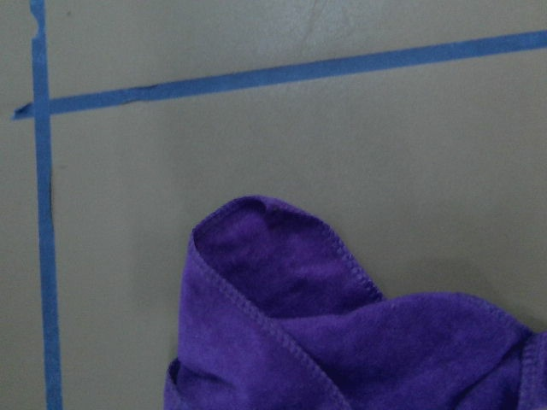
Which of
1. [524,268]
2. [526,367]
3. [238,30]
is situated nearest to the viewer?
[526,367]

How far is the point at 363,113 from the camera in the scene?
217 millimetres

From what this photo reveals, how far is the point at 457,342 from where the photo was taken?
0.18 meters

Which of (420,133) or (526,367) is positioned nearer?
(526,367)

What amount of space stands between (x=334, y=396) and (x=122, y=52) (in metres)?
0.22

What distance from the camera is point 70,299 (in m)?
0.23

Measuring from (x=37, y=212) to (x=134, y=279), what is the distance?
71mm

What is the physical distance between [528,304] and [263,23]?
20.8cm

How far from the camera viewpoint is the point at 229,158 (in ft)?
0.73

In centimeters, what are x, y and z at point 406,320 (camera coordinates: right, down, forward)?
(6.3, 5.6, 18.9)

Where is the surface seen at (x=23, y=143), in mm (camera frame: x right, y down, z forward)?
(-149, -36, 235)

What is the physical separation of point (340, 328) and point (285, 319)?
0.095 ft

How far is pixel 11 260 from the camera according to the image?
9.04 inches

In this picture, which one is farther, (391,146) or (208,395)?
(391,146)

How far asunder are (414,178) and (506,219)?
0.167 ft

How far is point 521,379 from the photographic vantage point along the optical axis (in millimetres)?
177

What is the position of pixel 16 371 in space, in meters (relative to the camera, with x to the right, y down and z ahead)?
(-0.147, 0.096, 0.224)

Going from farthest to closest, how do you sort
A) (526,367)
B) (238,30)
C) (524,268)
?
(238,30), (524,268), (526,367)

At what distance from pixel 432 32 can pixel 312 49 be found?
2.62 inches

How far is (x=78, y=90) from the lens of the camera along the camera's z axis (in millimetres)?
234

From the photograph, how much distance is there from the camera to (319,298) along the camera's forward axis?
20.8 centimetres

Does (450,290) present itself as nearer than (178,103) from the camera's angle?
Yes

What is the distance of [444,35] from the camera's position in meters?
0.22
